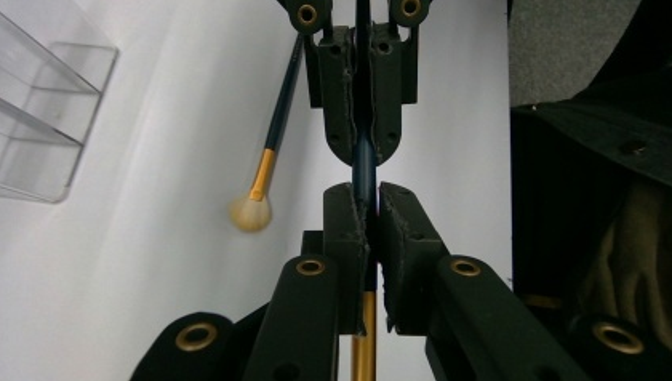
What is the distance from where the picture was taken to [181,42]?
0.873ft

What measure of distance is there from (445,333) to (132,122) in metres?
0.259

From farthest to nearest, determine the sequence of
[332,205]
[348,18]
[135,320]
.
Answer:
[348,18]
[135,320]
[332,205]

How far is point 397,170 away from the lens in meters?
0.230

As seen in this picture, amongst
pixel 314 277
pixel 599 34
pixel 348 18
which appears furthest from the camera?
pixel 599 34

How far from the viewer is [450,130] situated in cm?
23.6

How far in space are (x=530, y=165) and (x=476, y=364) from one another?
0.328m

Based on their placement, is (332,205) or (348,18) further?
(348,18)

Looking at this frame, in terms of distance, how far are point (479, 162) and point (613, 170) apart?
16.5 cm

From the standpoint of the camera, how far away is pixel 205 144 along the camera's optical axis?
0.791 feet

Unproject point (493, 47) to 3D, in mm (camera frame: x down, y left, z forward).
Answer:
(-104, -115, 251)

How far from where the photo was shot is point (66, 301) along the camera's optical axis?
21.7 centimetres

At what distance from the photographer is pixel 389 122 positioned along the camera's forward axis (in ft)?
0.345

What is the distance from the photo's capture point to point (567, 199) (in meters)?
0.317

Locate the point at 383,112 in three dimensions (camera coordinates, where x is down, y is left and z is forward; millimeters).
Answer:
(-23, -14, 105)

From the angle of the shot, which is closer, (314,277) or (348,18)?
(314,277)

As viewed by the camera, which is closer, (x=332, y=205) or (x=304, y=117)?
(x=332, y=205)

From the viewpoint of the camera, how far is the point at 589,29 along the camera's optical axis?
2.928 ft

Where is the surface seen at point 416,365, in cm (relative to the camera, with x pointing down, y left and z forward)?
(10.0, -4.6, 19.8)

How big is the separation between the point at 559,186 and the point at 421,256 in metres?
0.312

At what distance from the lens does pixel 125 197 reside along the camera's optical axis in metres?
0.234

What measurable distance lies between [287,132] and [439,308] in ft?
0.622

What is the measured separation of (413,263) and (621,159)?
0.286 metres
